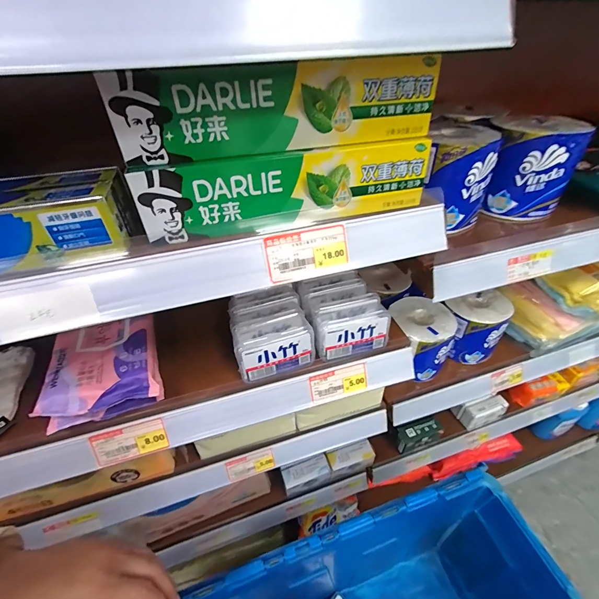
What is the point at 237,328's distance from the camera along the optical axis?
0.353 m

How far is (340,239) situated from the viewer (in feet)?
0.884

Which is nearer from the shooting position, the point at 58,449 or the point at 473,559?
the point at 58,449

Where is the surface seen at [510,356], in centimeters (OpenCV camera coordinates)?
(41.0, 11.0, 61.0)

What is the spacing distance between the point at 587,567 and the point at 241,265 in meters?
1.522

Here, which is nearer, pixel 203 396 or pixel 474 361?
pixel 203 396

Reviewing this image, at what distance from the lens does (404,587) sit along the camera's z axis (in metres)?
0.593

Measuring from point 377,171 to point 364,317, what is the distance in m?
0.160

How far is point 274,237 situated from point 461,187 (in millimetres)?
246

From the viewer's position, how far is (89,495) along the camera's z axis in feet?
1.390

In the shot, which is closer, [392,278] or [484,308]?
[484,308]

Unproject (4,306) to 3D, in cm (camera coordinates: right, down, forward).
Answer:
(-20.5, 0.5, 21.9)

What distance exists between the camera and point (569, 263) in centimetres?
39.0

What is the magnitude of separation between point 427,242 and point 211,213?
19.1cm

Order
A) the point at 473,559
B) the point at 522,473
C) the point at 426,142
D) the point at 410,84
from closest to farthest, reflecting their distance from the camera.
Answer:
the point at 410,84 < the point at 426,142 < the point at 473,559 < the point at 522,473

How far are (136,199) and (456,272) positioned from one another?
1.053 feet

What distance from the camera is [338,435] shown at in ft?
1.670

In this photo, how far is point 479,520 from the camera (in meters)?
0.497

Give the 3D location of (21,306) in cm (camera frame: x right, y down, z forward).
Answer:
(-19.5, 0.5, 22.1)

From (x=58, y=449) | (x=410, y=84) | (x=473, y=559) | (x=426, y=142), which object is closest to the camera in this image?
(x=410, y=84)

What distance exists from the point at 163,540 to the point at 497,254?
76.9cm

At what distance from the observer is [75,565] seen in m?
0.256

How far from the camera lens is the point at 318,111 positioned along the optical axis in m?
0.231
